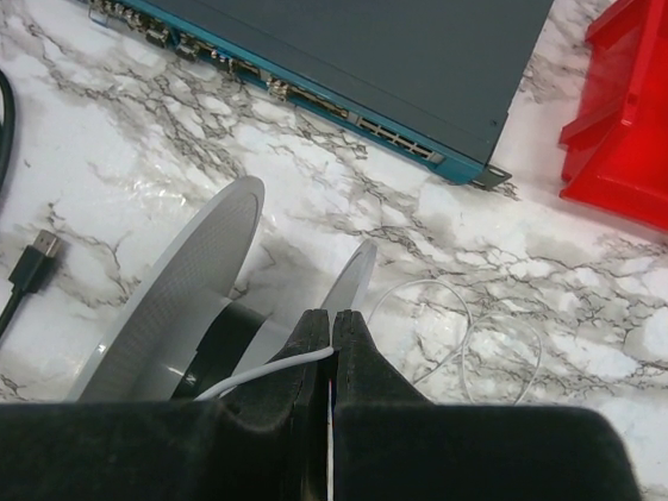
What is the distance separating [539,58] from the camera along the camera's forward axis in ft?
1.22

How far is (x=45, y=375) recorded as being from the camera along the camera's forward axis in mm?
321

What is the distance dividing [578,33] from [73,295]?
0.44 meters

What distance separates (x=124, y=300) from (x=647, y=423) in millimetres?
406

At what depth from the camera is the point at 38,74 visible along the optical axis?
339mm

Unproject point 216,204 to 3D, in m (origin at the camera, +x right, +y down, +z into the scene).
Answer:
(-0.046, -0.018, 0.187)

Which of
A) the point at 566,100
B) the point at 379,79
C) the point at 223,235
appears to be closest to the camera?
the point at 223,235

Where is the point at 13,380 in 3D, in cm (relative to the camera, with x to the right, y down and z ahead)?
(-21.5, 8.7, 31.9)

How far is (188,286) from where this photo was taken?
0.659ft

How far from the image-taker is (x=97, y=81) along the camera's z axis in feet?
1.12

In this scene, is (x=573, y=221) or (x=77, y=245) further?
(x=573, y=221)

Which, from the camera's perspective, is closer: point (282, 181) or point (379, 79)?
point (379, 79)

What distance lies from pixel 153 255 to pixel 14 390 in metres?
0.13

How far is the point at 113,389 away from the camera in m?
0.17

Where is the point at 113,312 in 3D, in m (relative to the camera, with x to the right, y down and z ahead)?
(-0.153, 0.043, 0.328)

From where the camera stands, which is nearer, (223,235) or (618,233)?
(223,235)

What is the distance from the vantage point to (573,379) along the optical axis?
1.146ft

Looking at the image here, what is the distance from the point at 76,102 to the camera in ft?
1.11

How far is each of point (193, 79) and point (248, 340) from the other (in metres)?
0.23

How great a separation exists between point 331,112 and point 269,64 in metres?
0.06

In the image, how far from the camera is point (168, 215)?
337 mm

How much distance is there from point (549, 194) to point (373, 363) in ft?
1.04

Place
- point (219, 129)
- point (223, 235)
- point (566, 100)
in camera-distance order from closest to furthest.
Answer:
point (223, 235) → point (219, 129) → point (566, 100)
